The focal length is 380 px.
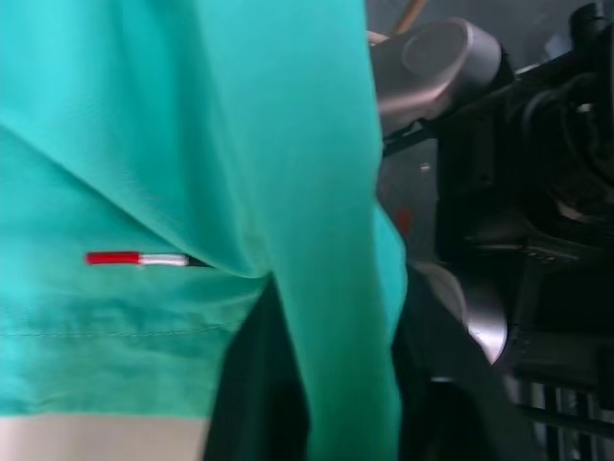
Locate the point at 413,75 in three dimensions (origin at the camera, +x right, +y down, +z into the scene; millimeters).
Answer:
(96, -141, 338)

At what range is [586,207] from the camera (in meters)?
0.24

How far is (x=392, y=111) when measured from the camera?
14.44 inches

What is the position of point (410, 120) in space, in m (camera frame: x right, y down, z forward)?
(0.101, -0.110, 0.370)

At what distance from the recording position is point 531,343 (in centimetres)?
28.4

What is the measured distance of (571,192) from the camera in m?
0.24

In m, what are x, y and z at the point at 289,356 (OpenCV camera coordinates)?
(-0.003, 0.021, 0.063)

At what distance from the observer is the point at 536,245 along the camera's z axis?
26.3 centimetres

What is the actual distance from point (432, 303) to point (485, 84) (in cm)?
32.9

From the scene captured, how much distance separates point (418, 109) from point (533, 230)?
0.16 meters

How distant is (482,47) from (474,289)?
0.21 m

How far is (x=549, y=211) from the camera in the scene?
25.5cm

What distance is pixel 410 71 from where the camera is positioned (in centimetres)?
33.9

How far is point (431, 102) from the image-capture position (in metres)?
0.34

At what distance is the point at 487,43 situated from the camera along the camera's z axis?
0.33 meters
